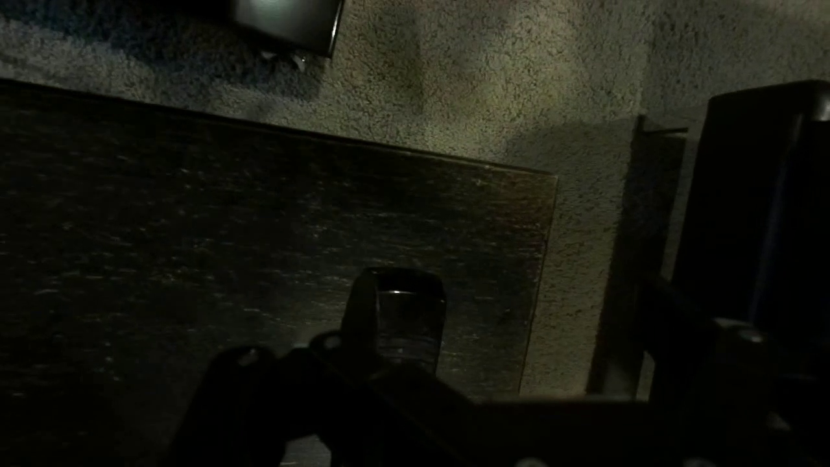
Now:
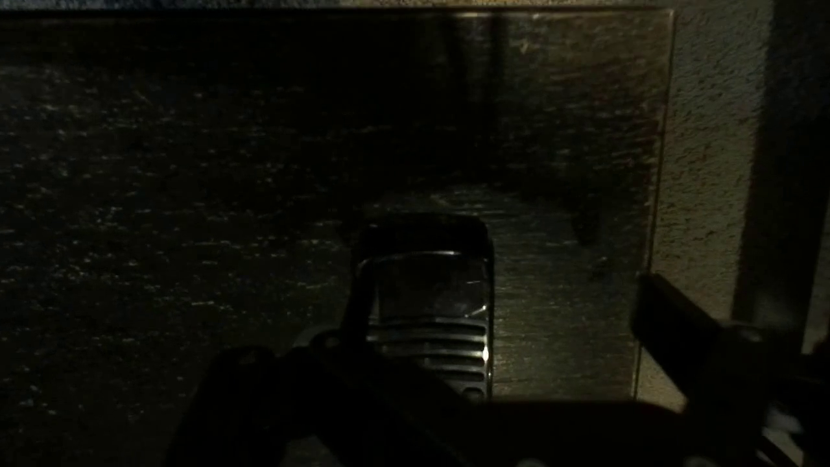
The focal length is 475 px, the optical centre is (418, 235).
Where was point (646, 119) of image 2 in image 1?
[539, 232]
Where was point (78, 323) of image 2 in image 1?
[158, 314]
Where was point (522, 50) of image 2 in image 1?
[477, 184]
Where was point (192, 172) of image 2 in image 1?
[267, 223]
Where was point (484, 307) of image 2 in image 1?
[438, 331]
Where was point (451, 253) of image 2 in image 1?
[423, 295]
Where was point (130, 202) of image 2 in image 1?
[220, 236]
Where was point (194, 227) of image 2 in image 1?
[259, 259]
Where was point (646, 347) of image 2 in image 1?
on the gripper
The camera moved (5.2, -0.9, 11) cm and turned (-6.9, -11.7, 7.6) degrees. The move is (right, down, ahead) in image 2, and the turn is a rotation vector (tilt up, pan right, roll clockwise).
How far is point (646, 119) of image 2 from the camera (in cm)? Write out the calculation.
In image 1: (539, 232)
Lens distortion: small
Corrected for the turn = (539, 232) rotated by (6.9, 11.7, -7.6) degrees = (646, 148)
Parallax in y = 148 − 119 = 29 px
Pixels from centre = 148 − 235 = -87 px
Depth = (focal length × move down − pixels from centre × move ahead) / parallax = (475 × (-0.9) − (-87) × 11) / 29 = (-427.5 − (-957)) / 29 = 529.5 / 29 = 18.3 cm
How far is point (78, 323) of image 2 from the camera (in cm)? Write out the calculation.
In image 1: (158, 314)
Lens distortion: small
Corrected for the turn = (158, 314) rotated by (6.9, 11.7, -7.6) degrees = (283, 276)
Parallax in x = 283 − 78 = 205 px
Pixels from centre = 283 − 418 = -135 px
Depth = (focal length × move right − pixels from centre × move ahead) / parallax = (475 × 5.2 − (-135) × 11) / 205 = (2470 − (-1485)) / 205 = 3955 / 205 = 19.3 cm
